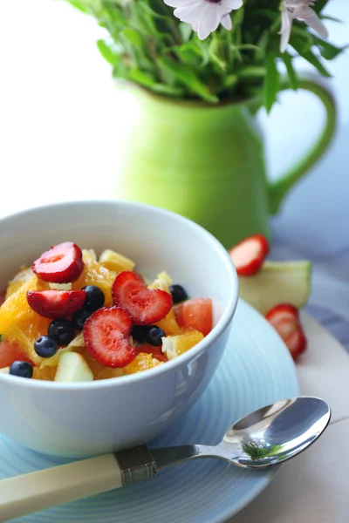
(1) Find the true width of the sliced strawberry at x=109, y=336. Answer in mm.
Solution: 25 mm
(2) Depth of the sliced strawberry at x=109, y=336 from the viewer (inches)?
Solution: 21 in
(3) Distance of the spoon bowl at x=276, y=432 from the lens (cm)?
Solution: 54 cm
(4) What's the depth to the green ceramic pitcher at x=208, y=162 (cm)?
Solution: 73 cm
